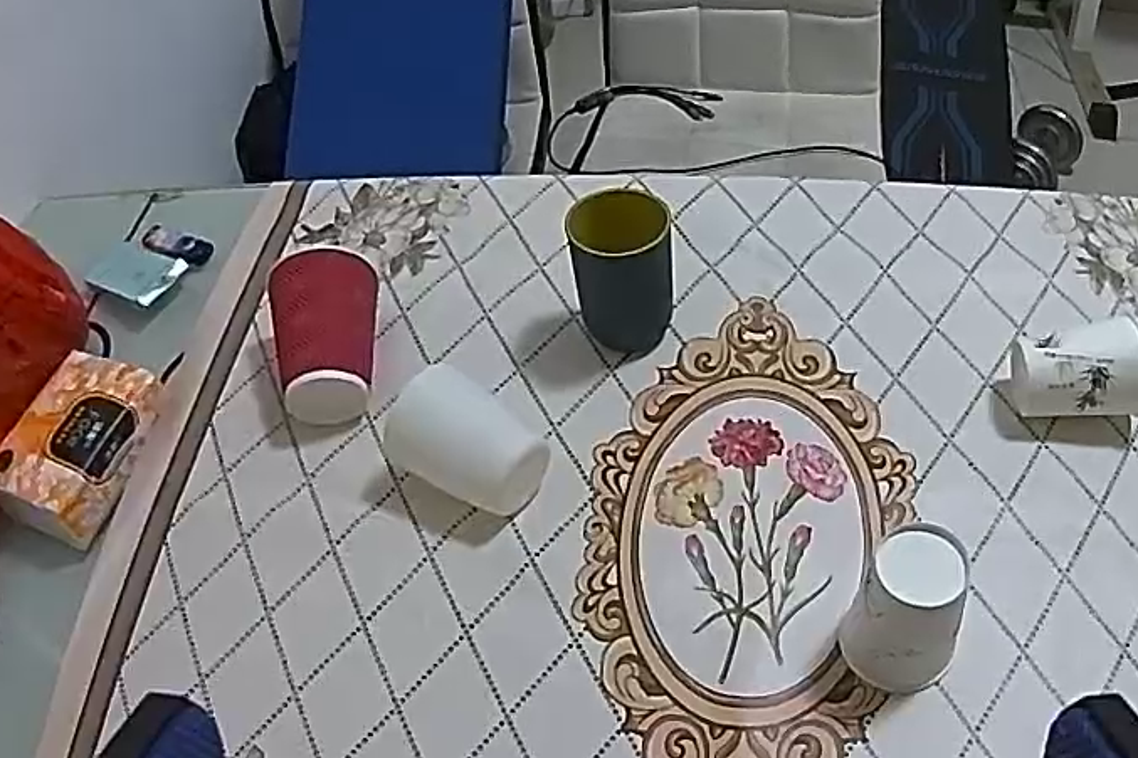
**Question:** Going straight to the plain white cup near (463, 442) from the printed white cup near (1080, 367), does the wrist move toward the image's left or right side?
(1) left
(2) right
**Answer:** 1

**Question:** Which piece, left or right, would the red cup near (320, 333) land in if the picture were sliced top to bottom at a point between the red cup near (320, 333) and the dark green cup near (619, 264)?
(1) right
(2) left
**Answer:** 2

**Question:** If the gripper drifted off the red cup near (320, 333) and ended up over the printed white cup near (1080, 367), which way did it drift, left or right?
(1) left
(2) right
**Answer:** 2

